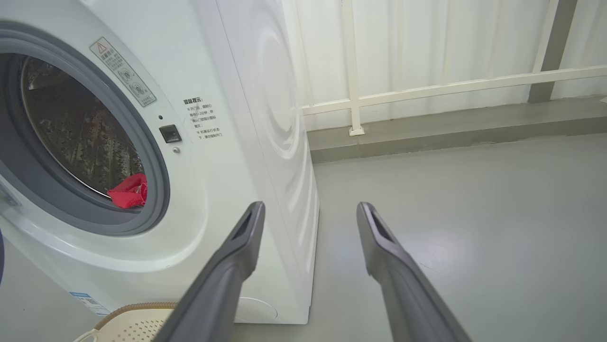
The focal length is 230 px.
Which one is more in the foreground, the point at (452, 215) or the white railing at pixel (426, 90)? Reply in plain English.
Looking at the point at (452, 215) and the white railing at pixel (426, 90), the camera sits closer to the point at (452, 215).
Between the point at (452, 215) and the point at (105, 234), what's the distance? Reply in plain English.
distance from the point at (452, 215) to the point at (105, 234) is roughly 88.6 cm
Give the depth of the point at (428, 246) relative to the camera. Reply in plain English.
The range from the camera to the point at (428, 246) is 64.5 cm.
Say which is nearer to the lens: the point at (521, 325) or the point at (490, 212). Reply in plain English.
The point at (521, 325) and the point at (490, 212) differ in depth, and the closer of them is the point at (521, 325).
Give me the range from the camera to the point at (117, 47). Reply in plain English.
The point at (117, 47) sits 24.4 cm from the camera.
